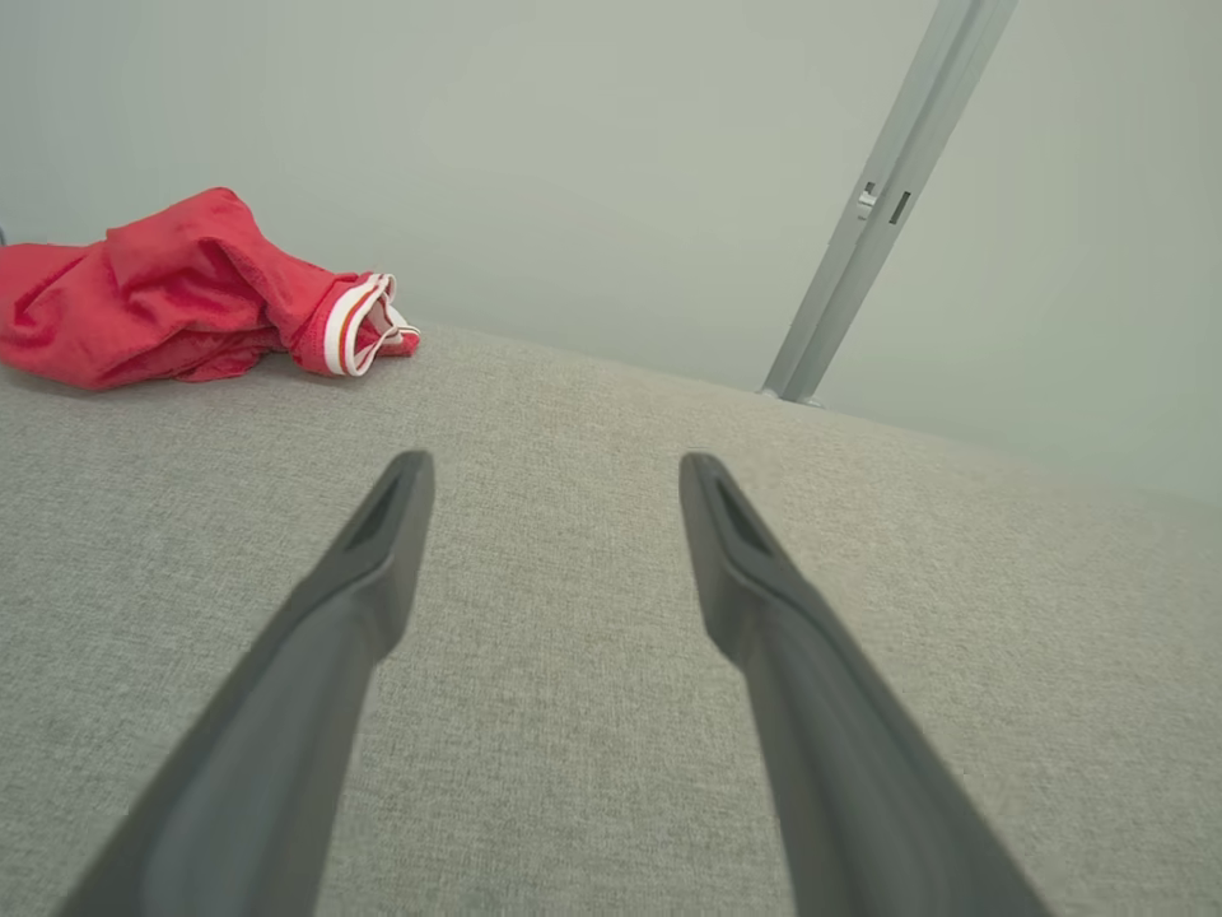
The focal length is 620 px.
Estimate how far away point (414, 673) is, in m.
0.211
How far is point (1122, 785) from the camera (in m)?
0.230
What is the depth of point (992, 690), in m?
0.254
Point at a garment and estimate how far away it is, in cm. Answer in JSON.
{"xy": [167, 294], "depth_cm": 29.3}
